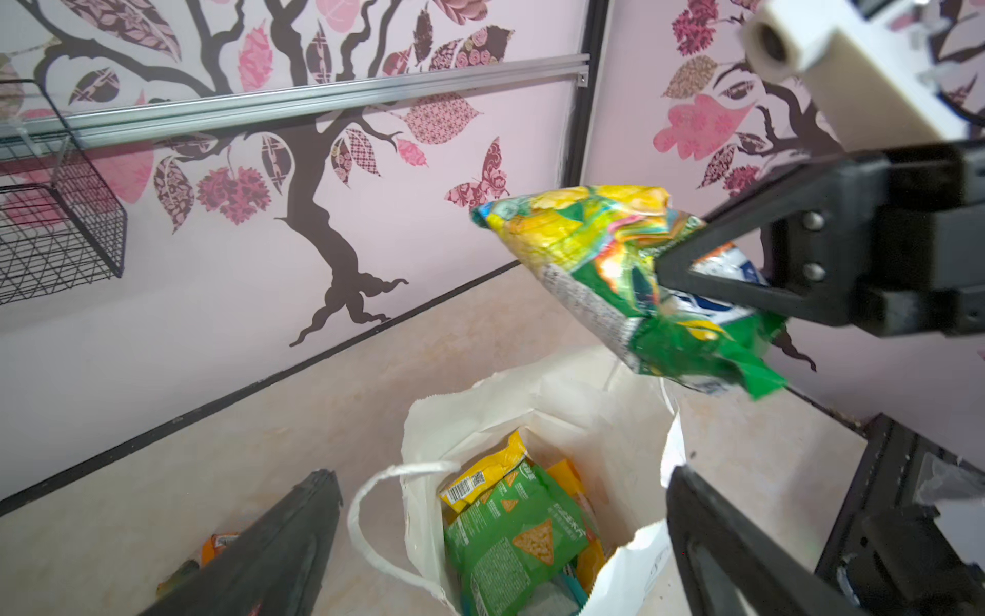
To drag the green packet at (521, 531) across to the white paper bag at (596, 409), does it go up or down in the image?
up
To line up with the white paper bag at (596, 409), should the gripper sidestep left or right?
right
Which lateral direction increases the gripper's distance from the green packet?
left
With a forward move of 40 cm, do the fingertips end up beyond where they'd be level with the white paper bag at (596, 409)? Reply YES or NO.
YES
